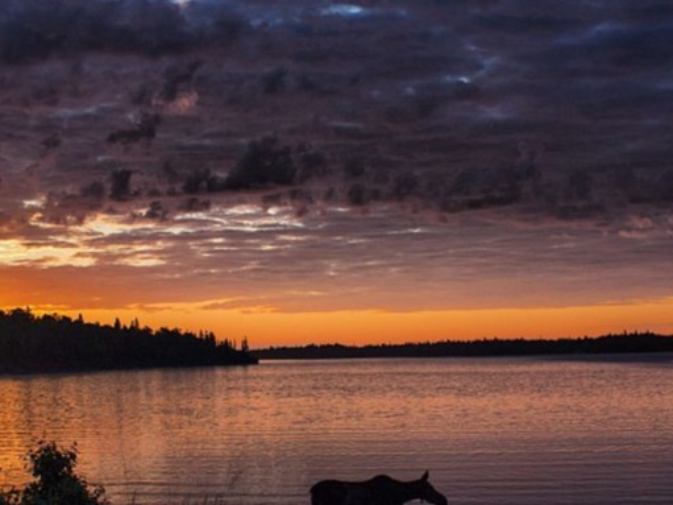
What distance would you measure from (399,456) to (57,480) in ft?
141

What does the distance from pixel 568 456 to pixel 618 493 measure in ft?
51.0

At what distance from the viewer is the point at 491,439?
71.1 meters

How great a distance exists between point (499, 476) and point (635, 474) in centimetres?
732

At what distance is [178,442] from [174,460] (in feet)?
44.5

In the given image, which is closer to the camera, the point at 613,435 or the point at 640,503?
the point at 640,503

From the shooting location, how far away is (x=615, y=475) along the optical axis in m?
50.7

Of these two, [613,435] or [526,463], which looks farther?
[613,435]

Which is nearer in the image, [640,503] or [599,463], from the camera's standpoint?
[640,503]

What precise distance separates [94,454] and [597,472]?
34.0m

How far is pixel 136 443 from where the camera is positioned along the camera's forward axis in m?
73.3

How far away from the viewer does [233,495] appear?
44.8 m

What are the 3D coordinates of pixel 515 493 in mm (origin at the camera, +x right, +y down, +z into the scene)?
(8376, 11275, 44536)

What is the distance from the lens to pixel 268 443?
72933 mm

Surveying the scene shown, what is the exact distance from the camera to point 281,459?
6109 centimetres

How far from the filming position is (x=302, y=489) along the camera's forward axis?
155 ft

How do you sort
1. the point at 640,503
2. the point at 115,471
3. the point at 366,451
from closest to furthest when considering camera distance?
1. the point at 640,503
2. the point at 115,471
3. the point at 366,451

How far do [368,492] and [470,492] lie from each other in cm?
2041

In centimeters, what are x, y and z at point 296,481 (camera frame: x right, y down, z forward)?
(-207, 1198, 4978)

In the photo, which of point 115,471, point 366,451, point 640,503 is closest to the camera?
point 640,503

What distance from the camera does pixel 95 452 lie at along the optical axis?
218ft

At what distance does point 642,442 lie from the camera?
68139mm

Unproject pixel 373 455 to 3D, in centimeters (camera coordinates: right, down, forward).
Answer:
(244, 1341, 6294)
